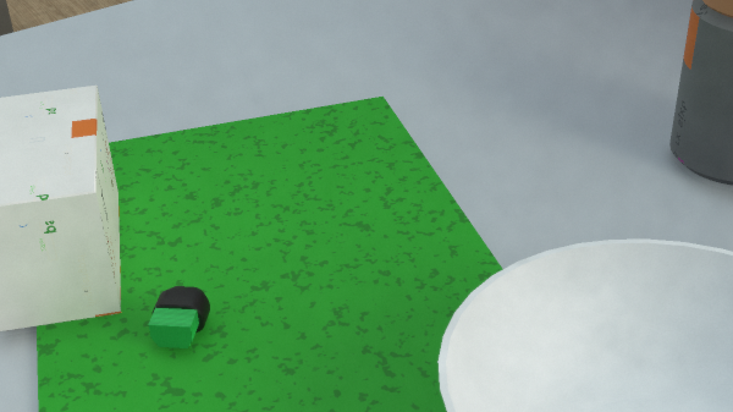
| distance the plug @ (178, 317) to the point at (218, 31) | 39.0 centimeters |
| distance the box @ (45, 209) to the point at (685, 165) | 36.7 centimeters |
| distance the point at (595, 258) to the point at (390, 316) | 10.5 centimeters |
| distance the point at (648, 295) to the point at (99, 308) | 26.5 centimeters |
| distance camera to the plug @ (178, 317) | 47.9 centimeters |
